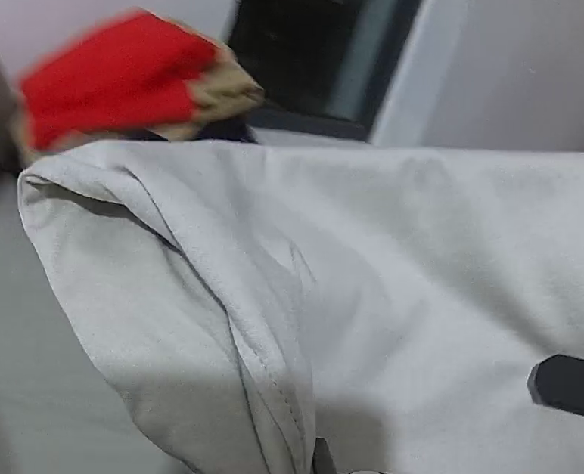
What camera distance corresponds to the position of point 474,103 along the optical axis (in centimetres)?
127.5

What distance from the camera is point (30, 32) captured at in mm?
628

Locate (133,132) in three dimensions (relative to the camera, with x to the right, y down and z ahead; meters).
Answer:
(-0.146, -0.100, 0.507)

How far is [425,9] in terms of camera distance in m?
1.147

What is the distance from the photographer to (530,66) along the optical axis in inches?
52.49

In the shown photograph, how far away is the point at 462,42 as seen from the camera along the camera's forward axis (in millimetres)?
1143

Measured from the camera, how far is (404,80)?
1212 millimetres

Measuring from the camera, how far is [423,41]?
45.87 inches

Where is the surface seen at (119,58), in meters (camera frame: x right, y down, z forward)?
(-0.170, -0.182, 0.527)

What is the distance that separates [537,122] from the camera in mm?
1486

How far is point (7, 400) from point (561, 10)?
150.3 centimetres

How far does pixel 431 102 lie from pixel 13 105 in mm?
861

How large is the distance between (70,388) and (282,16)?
81.6 centimetres

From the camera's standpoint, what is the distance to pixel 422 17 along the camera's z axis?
115.7cm

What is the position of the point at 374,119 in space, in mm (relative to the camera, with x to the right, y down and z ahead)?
(186, -271, 1259)
